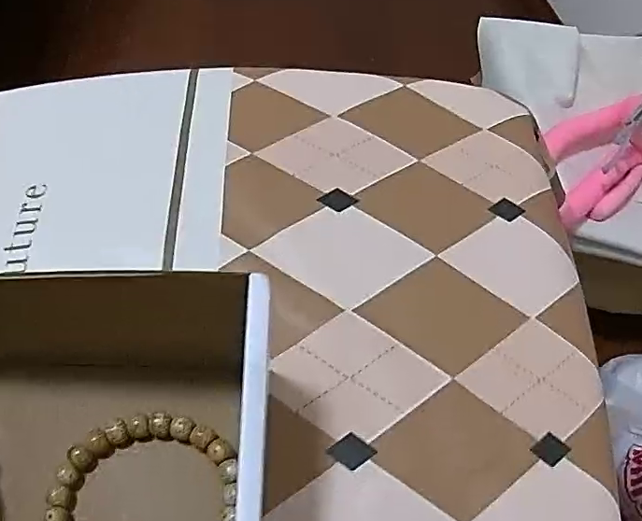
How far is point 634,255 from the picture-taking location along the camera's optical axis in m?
0.609

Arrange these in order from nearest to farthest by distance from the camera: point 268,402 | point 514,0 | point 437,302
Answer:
point 268,402 → point 437,302 → point 514,0

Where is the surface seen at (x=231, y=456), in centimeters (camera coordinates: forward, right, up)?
(20.0, -3.3, -7.1)

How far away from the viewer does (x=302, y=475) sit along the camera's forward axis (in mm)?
203

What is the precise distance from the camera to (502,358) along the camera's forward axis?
236 mm

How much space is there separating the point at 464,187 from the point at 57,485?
0.232 m

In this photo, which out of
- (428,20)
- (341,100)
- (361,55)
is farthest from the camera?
(428,20)

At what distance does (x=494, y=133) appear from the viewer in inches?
12.38

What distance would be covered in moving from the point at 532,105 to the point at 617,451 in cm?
44.6

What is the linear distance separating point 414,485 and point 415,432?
2.1 centimetres

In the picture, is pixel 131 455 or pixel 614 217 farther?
pixel 614 217

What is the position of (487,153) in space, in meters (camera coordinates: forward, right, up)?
(0.304, 0.089, 0.062)

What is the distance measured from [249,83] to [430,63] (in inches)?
33.22

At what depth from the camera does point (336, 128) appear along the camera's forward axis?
304 mm

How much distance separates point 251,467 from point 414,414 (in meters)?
0.101

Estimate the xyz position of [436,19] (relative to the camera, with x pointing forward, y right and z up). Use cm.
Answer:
(117.2, 25.0, 54.2)

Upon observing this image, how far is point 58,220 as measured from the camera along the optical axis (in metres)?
0.262

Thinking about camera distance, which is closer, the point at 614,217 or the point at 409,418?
the point at 409,418

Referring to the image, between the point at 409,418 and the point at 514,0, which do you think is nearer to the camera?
the point at 409,418

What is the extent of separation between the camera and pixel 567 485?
0.678ft

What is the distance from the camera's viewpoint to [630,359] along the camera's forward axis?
65.2cm

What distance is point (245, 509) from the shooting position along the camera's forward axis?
12.8 cm

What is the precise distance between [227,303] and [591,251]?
0.548 meters
